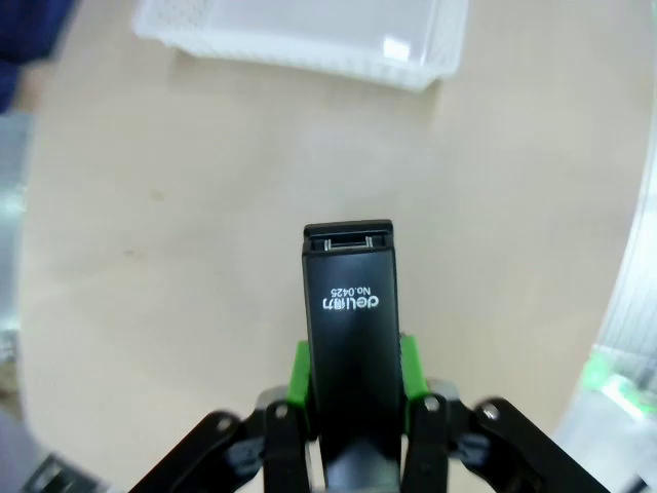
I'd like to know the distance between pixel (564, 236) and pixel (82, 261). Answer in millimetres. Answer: about 439 millimeters
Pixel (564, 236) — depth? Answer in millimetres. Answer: about 270 millimeters
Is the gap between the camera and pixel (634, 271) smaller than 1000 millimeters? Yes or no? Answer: yes
